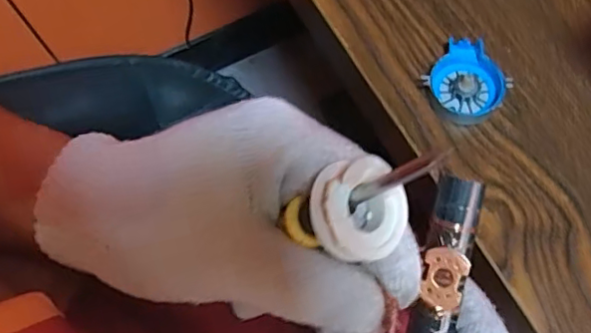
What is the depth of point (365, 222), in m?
0.19
